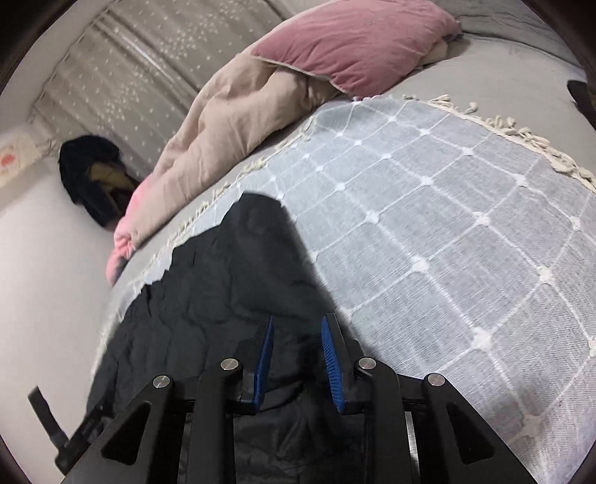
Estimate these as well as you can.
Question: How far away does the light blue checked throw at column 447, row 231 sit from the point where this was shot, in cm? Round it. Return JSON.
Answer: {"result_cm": 16}

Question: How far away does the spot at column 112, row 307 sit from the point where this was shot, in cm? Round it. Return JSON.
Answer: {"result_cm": 61}

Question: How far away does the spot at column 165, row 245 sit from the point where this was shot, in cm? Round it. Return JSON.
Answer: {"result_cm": 53}

